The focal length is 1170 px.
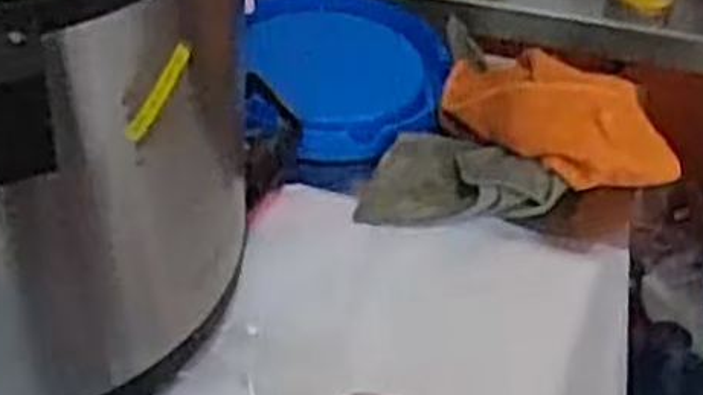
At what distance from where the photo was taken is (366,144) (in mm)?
973

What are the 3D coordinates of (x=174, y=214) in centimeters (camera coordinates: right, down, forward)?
(-11.6, 1.2, 77.6)

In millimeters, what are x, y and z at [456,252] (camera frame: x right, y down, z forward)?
(80, 42, 887)

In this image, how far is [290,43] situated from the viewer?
1.004m

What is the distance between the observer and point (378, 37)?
1.074 metres

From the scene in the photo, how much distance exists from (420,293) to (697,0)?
0.605 meters

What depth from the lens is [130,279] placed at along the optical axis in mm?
780

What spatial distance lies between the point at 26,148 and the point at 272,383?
30.3 centimetres

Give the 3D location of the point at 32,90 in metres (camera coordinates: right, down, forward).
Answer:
(-0.137, -0.045, 0.511)

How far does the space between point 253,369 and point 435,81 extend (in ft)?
1.213

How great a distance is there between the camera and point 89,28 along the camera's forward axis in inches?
22.37

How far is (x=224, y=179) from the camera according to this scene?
2.798 feet

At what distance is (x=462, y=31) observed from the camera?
1119 millimetres

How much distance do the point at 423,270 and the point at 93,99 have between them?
0.327 metres

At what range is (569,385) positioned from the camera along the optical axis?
84.7 centimetres

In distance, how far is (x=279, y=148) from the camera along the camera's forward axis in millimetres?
929

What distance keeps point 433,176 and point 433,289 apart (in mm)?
115

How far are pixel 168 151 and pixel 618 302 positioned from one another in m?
0.361
